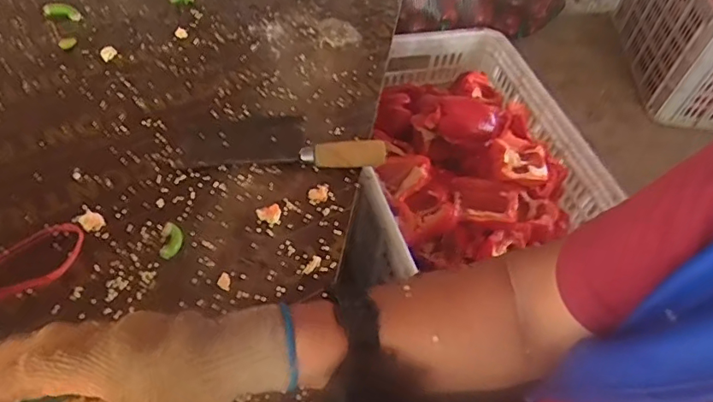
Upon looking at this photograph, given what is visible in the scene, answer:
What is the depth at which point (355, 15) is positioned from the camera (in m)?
0.812

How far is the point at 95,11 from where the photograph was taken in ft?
2.474

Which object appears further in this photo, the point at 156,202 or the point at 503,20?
the point at 503,20

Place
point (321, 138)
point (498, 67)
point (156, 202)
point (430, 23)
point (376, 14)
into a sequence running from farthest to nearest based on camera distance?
point (430, 23), point (498, 67), point (376, 14), point (321, 138), point (156, 202)

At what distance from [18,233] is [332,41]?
0.480 metres

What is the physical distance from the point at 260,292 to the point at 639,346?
36.2 centimetres

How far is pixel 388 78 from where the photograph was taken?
1019mm

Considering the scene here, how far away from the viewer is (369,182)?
725mm

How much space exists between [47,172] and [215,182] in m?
0.185

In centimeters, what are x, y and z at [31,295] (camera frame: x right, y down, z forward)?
(-30.5, 8.9, 48.6)

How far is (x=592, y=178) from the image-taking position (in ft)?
2.563

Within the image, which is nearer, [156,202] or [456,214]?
[156,202]

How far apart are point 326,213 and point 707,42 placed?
1039 mm

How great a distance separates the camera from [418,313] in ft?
1.156

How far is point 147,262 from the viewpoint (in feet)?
1.718

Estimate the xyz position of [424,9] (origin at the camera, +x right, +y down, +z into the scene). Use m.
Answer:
(0.162, -0.455, 1.231)

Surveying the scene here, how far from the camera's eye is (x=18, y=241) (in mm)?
522

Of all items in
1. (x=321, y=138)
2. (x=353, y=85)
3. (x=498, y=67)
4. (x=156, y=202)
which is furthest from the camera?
(x=498, y=67)

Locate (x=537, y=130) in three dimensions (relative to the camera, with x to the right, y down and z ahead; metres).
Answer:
(0.310, -0.121, 0.888)

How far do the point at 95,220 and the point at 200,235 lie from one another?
0.108 metres

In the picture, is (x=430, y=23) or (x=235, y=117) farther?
(x=430, y=23)

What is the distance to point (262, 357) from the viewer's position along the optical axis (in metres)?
0.309

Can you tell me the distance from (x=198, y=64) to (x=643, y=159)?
1074mm
